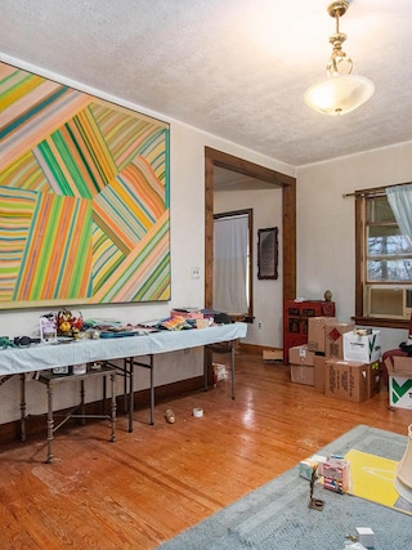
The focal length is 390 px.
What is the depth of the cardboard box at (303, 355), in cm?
463.7
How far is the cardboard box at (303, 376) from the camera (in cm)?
461.3
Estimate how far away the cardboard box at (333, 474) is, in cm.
223.4
